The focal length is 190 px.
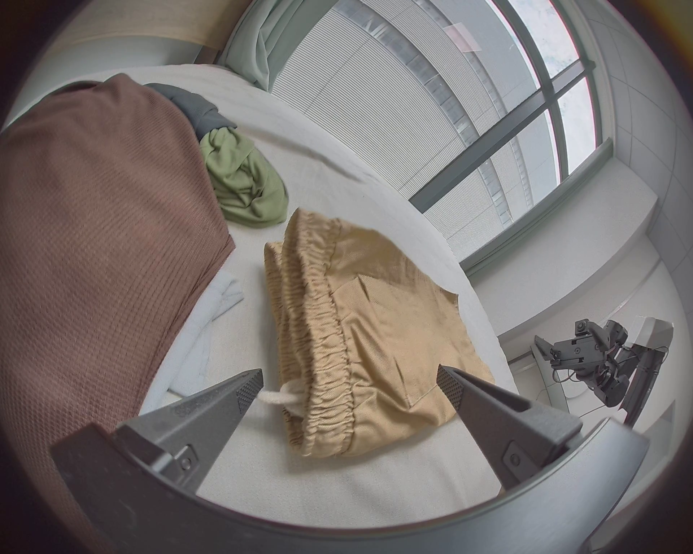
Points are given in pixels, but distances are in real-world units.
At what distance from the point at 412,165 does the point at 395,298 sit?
1309mm

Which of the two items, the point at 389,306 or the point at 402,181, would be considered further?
the point at 402,181

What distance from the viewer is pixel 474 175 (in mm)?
1157

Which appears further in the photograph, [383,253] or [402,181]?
[402,181]

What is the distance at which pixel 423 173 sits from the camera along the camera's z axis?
122.0cm

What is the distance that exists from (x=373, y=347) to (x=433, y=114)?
141.7 cm

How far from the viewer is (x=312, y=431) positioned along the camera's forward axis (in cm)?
7.7

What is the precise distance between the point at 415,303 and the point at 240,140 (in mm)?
308

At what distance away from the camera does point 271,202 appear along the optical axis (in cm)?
17.3

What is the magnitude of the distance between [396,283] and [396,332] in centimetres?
8.7

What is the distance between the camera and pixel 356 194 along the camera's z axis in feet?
1.426

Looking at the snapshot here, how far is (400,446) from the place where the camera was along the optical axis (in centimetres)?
13.5

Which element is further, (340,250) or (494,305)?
(494,305)

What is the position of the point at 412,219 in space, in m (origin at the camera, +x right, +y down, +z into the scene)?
(0.298, -0.265, 0.802)

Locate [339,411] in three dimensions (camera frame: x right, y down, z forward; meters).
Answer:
(-0.004, 0.072, 0.086)

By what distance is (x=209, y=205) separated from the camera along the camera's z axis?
12.7 cm

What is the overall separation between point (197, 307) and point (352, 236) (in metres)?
0.116

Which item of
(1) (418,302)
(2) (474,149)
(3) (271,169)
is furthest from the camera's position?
(2) (474,149)

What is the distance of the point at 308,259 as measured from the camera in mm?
113

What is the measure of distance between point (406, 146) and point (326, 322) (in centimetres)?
135.7

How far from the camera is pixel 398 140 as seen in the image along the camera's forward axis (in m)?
1.005

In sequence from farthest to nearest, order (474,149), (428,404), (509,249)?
(509,249), (474,149), (428,404)

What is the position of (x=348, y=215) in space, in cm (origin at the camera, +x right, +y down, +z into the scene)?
(0.2, -11.0, 32.5)
